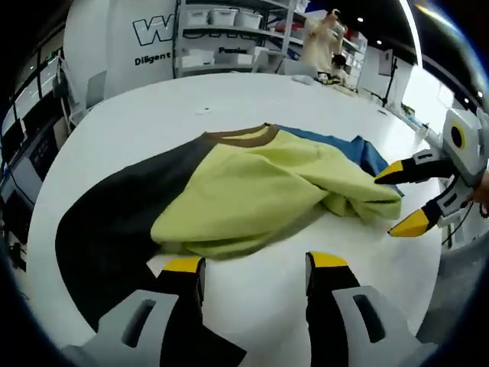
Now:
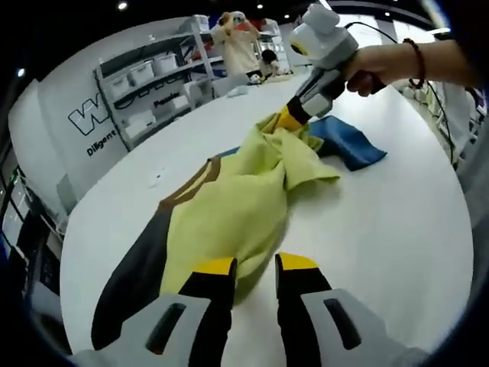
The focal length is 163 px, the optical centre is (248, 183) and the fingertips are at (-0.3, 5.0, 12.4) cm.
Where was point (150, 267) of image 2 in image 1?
[172, 179]
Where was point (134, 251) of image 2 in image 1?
[163, 158]
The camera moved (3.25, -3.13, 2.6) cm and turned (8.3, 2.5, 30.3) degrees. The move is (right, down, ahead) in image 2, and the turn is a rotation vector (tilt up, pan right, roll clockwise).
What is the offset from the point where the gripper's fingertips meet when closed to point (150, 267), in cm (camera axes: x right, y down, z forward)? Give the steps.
Same point in image 1: (172, 179)
Lens distortion: too large to triangulate
Depth ≈ 14.3 cm
Right of the camera ≈ -11.3 cm
Down from the camera ≈ 9.7 cm
Offset = (right, down, depth) − fingertips = (-11.3, 9.7, 14.3) − (-0.3, 5.0, 12.4) = (-11.0, 4.7, 1.9) cm
Between the fingers? no
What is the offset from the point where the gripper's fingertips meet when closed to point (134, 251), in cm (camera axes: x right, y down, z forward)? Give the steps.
Same point in image 1: (163, 158)
Lens distortion: too large to triangulate
Depth ≈ 16.8 cm
Right of the camera ≈ -15.5 cm
Down from the camera ≈ 9.3 cm
Offset = (right, down, depth) − fingertips = (-15.5, 9.3, 16.8) − (-0.3, 5.0, 12.4) = (-15.2, 4.3, 4.4) cm
Between the fingers? no
